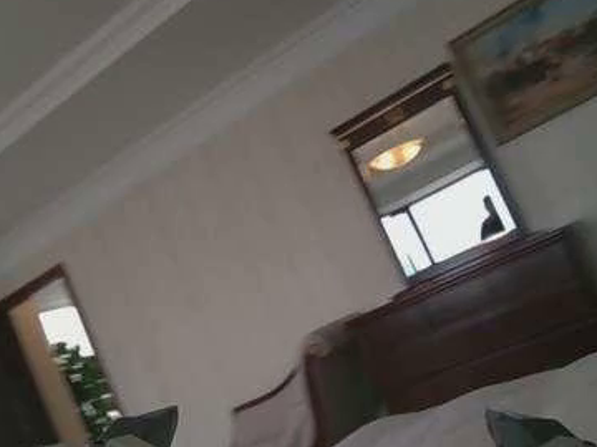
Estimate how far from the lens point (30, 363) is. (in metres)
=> 4.985 m
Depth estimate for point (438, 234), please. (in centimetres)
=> 348.7 cm
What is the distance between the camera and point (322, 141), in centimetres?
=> 376.6 cm
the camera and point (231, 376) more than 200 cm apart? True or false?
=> True
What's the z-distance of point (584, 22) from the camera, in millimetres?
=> 3159 mm
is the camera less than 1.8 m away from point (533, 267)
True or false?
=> False
